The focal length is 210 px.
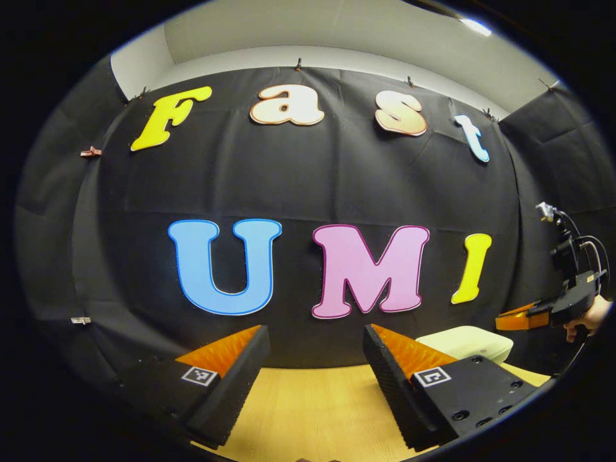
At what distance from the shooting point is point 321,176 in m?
0.56

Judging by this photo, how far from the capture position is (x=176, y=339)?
527 mm

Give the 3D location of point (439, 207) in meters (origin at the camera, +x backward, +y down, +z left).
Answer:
(-0.566, -0.090, -0.425)

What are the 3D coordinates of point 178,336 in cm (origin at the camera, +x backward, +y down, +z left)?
(-52.6, 41.6, 46.2)

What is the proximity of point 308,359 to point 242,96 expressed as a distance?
106.9cm

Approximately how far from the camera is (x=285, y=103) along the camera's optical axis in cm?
56.7

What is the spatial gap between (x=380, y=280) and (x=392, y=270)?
4.9 centimetres

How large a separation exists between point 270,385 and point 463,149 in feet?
3.96

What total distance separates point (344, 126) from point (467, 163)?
494 millimetres

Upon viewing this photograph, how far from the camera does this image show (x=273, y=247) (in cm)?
55.1

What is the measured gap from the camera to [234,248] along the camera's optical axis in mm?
535

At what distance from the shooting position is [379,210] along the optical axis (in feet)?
1.85

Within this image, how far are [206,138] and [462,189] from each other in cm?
88.7

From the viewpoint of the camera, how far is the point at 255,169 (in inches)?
21.86

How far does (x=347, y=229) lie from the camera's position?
557mm

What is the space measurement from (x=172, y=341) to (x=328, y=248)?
0.69 metres

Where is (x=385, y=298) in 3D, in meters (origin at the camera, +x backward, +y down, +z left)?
(-0.559, 0.232, -0.233)

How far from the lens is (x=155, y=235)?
52.3 cm
